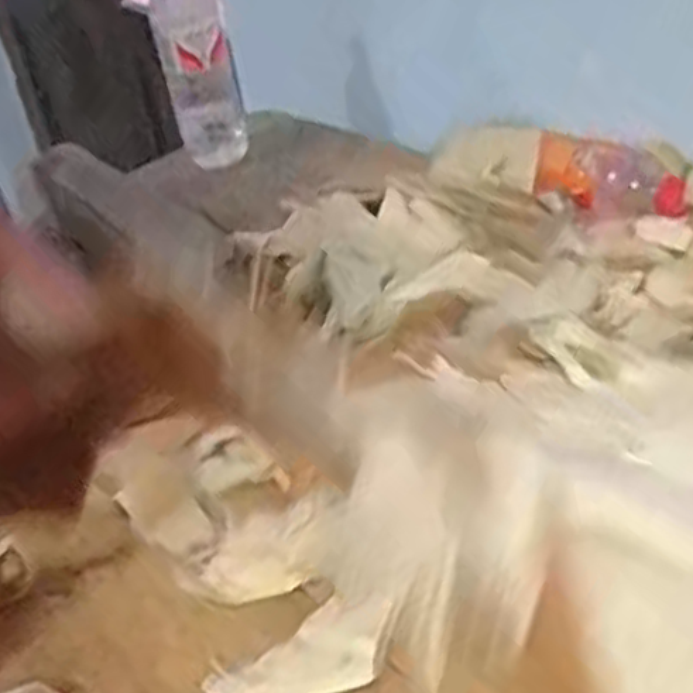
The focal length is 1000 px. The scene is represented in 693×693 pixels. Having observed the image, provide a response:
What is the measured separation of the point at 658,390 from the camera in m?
0.413

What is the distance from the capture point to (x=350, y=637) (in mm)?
534

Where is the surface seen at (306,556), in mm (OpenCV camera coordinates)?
(-23, 122, 578)

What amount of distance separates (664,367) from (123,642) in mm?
332

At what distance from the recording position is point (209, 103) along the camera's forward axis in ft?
3.504

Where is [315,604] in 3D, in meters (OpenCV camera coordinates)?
(-0.017, 0.145, 0.559)

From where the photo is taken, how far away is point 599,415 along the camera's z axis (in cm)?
37.6

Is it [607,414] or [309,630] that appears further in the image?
[309,630]

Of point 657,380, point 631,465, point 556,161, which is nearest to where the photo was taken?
point 631,465

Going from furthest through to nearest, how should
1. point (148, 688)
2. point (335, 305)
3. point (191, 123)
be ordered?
point (191, 123)
point (335, 305)
point (148, 688)

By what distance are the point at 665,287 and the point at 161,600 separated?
412 mm

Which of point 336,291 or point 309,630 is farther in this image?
point 336,291

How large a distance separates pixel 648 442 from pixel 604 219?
51.9cm

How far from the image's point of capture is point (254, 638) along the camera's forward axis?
0.545 meters

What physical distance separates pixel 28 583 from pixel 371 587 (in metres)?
0.222

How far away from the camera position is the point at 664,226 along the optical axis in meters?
0.791

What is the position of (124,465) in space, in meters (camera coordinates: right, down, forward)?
(-0.142, 0.076, 0.644)

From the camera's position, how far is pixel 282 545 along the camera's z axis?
58.7 cm

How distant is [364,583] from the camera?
1.809 feet

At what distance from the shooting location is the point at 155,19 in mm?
993

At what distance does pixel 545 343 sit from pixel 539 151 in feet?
1.441

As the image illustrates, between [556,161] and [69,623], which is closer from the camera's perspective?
[69,623]

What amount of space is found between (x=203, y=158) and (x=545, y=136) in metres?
0.412
